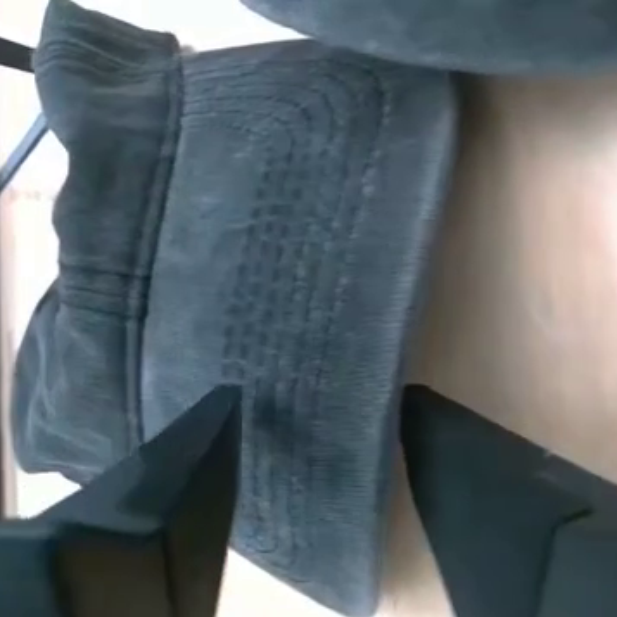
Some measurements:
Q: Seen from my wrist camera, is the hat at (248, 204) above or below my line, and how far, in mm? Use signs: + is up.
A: 37
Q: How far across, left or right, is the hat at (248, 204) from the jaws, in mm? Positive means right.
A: -16
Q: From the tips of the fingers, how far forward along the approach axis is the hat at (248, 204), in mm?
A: 26
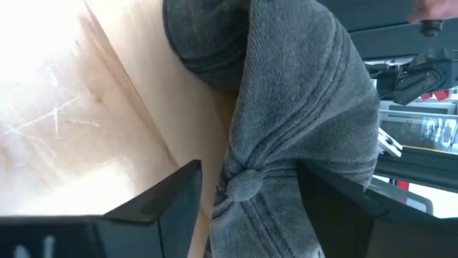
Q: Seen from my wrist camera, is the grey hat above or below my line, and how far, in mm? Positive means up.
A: 55
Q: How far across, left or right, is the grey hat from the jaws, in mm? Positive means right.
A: 3
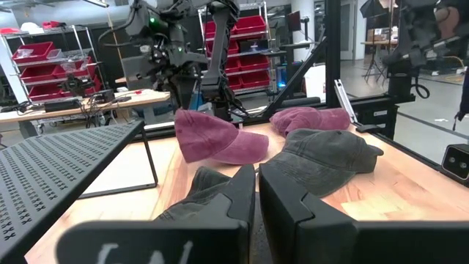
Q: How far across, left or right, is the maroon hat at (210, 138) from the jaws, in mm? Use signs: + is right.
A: -68
